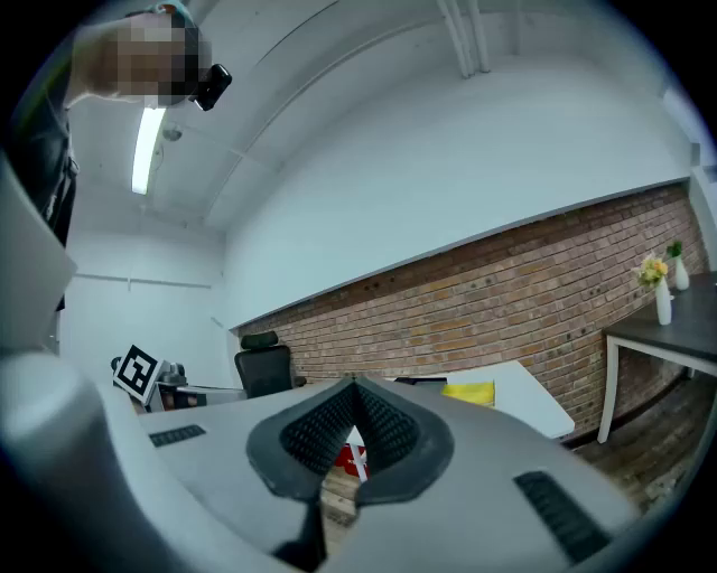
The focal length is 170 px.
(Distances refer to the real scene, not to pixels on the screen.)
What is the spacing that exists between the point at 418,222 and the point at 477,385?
810 mm

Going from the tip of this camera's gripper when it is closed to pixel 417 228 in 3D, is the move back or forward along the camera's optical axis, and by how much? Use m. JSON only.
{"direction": "forward", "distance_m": 0.733}

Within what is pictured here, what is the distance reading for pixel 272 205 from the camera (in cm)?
161.2

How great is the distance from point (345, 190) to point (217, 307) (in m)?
2.438

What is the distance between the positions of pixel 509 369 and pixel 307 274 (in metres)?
1.352

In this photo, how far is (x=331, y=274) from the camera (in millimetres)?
1119

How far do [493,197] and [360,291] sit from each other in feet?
3.122

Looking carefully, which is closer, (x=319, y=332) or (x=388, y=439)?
(x=388, y=439)

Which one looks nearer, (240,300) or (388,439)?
(388,439)

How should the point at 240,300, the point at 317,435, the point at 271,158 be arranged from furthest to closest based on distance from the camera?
the point at 240,300, the point at 271,158, the point at 317,435

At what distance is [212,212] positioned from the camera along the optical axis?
1.887 metres

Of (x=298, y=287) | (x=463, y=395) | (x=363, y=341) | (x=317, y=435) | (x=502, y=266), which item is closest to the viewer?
(x=317, y=435)

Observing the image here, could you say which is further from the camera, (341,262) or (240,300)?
(240,300)

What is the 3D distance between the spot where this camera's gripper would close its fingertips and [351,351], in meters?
1.120

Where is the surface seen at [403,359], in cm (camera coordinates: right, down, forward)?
(27.1, 41.8, 96.4)

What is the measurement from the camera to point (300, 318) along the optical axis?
1.448m

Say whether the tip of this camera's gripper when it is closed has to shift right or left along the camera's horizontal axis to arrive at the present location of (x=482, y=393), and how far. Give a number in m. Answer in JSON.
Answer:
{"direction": "right", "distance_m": 0.478}

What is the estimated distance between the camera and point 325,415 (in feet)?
0.249

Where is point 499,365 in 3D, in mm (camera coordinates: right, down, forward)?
(709, 378, 672)

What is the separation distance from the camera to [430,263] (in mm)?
925

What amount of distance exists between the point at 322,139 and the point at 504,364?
223.3 cm

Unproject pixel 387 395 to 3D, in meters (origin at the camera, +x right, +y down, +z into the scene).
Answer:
(0.015, 0.056, 0.081)

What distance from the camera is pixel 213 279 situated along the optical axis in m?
2.122

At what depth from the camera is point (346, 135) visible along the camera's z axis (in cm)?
114.2

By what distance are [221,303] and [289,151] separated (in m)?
2.281

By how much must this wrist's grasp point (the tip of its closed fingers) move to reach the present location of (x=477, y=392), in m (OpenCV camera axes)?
(0.468, 0.341, 0.413)

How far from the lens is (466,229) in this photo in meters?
0.712
